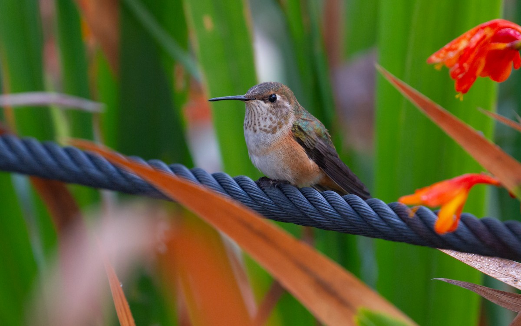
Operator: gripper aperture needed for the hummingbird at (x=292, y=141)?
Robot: 1 inch
